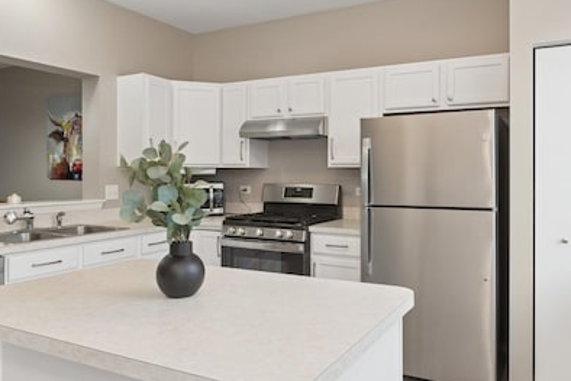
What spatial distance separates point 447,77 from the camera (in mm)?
3137

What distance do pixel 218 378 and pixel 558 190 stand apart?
2.27m

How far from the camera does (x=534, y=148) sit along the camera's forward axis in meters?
2.53

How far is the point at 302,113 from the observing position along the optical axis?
381cm

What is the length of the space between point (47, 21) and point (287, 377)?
11.5 ft

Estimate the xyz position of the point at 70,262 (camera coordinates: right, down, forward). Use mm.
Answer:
(-1343, 451, 3088)

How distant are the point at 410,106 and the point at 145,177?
7.74ft

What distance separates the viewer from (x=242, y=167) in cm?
431

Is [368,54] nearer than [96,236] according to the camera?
No

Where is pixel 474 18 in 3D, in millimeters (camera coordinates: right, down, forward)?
(1436, -1310, 3371)

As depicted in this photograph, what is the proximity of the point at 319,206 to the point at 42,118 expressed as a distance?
11.4 ft

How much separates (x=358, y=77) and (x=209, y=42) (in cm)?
195

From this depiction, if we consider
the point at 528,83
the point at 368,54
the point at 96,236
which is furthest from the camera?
the point at 368,54

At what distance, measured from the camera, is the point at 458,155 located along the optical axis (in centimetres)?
268

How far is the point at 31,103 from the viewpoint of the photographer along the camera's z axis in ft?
18.5

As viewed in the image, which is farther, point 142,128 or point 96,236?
point 142,128

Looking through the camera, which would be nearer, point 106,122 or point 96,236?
point 96,236

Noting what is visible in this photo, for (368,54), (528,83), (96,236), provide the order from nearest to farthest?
(528,83), (96,236), (368,54)

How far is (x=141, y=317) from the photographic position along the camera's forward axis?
133 cm

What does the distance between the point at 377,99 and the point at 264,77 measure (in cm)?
138

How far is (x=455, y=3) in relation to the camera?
345 cm

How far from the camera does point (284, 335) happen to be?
1.15 meters

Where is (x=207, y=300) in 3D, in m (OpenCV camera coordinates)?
(-0.24, 0.34, 1.48)
